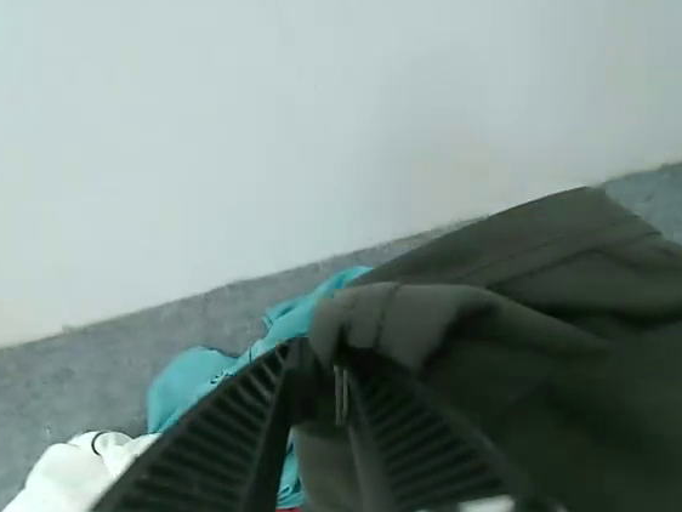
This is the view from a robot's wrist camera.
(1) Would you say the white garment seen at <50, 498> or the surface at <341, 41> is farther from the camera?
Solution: surface at <341, 41>
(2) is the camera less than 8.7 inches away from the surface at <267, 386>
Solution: yep
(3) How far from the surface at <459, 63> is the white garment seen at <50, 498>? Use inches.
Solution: 18.2
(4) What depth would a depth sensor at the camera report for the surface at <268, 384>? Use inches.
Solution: 4.5
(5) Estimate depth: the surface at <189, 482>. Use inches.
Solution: 3.4
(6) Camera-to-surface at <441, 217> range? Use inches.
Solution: 22.8
